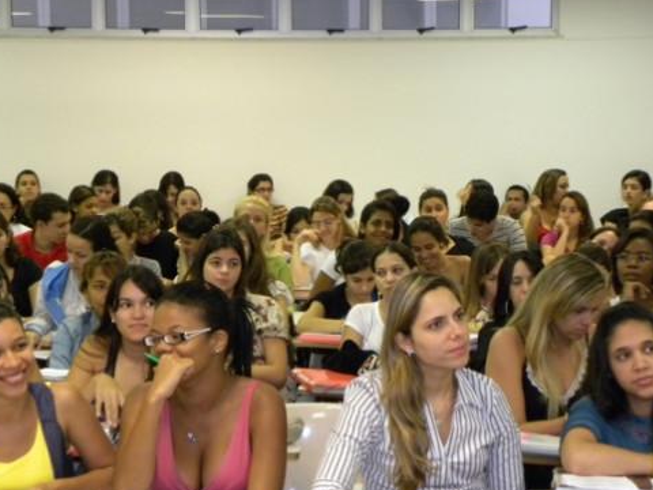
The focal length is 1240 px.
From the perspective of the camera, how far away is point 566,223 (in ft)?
28.7

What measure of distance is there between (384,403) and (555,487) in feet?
1.69

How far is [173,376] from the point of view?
3455 mm

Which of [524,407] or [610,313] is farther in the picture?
[524,407]

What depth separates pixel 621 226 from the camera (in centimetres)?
839

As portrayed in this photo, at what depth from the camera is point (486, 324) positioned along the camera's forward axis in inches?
215

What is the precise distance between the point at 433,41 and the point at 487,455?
883 cm

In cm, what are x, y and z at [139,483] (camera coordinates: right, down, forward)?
(-52, 66, 342)

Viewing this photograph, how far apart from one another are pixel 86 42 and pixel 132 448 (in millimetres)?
8935

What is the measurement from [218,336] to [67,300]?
295 cm

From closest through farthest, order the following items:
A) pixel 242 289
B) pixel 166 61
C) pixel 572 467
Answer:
pixel 572 467
pixel 242 289
pixel 166 61

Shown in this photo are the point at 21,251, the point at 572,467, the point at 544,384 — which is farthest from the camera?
the point at 21,251

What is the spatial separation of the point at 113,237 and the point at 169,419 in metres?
3.39

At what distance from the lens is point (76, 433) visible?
3.66m

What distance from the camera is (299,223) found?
9735 millimetres

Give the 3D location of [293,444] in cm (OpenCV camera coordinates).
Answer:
(-11, 66, 410)

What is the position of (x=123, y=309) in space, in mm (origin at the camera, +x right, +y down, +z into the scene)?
(-763, 242, 4652)

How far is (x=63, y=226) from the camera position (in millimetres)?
7669

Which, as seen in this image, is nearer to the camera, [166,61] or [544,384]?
[544,384]

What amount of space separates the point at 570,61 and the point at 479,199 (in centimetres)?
408

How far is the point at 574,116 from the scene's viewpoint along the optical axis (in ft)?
39.2

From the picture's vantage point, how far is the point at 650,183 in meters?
11.5

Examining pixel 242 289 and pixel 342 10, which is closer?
pixel 242 289
